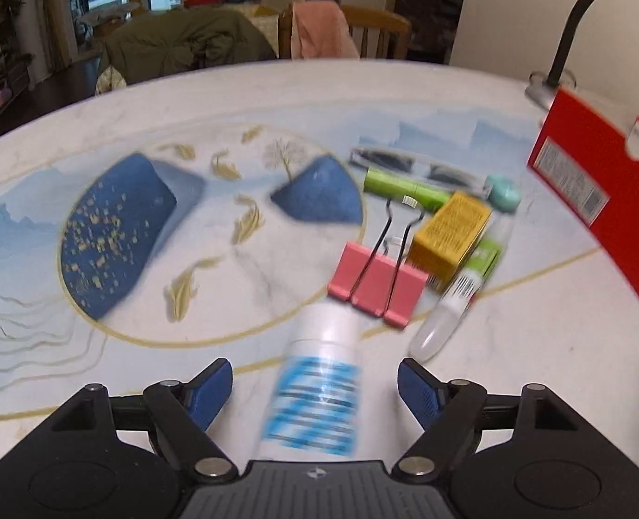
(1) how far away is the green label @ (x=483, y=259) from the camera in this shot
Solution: 20.8 centimetres
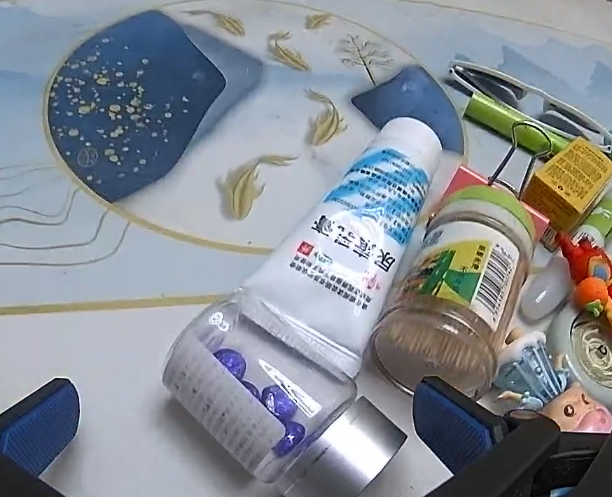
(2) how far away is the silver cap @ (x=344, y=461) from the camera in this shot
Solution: 12.8 centimetres
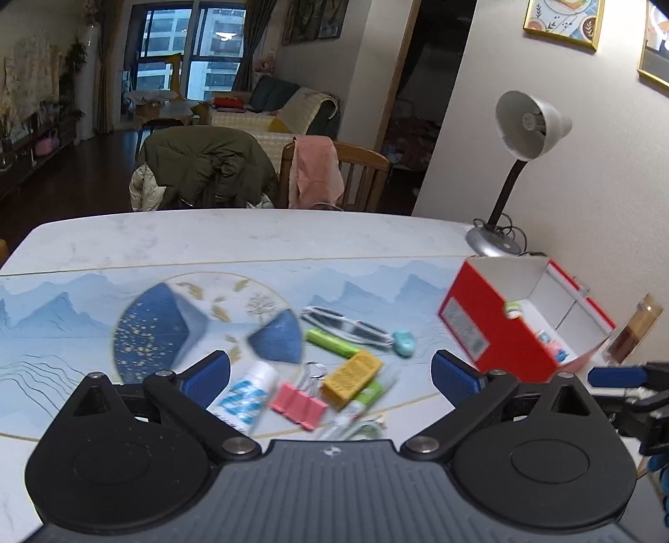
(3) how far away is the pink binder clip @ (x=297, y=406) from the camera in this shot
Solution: 29.8 centimetres
